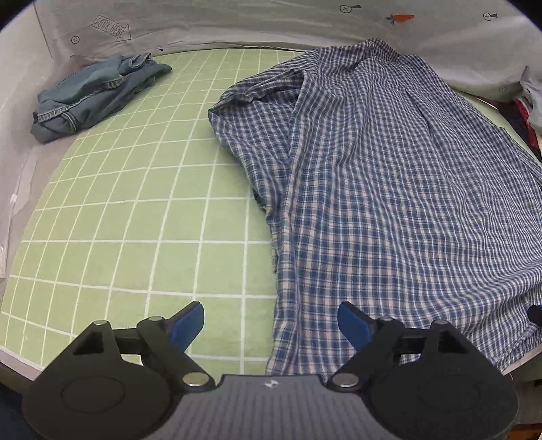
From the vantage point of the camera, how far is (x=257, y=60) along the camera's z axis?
414mm

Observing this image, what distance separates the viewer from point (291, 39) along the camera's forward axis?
0.447m

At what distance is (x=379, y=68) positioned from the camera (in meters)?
0.371

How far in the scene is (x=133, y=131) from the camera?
285 mm

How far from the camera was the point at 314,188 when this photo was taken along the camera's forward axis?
21.4 cm

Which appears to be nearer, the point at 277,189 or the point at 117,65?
the point at 277,189

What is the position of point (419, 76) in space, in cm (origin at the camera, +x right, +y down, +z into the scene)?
(33.8, -38.5, 40.0)

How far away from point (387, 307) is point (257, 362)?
10.6 cm

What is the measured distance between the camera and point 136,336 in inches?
3.27

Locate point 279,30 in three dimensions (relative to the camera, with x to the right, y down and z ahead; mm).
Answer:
(21, -510, 433)

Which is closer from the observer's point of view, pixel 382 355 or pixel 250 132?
pixel 382 355

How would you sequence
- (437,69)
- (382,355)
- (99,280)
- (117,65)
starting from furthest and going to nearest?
(437,69) > (117,65) > (99,280) > (382,355)

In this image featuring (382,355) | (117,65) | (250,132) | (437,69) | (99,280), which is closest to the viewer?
(382,355)

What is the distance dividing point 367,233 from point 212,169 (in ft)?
0.538

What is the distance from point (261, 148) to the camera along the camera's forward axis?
0.245m

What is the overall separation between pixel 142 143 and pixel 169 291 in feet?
0.675

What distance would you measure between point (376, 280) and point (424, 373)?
0.137 metres

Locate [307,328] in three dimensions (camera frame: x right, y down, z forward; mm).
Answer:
(26, 57, 168)

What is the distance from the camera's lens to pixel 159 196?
0.229 m

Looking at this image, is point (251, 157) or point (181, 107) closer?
point (251, 157)

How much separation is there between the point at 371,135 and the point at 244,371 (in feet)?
0.971

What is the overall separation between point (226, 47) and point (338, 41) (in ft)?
0.890

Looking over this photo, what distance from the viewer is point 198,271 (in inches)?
7.62
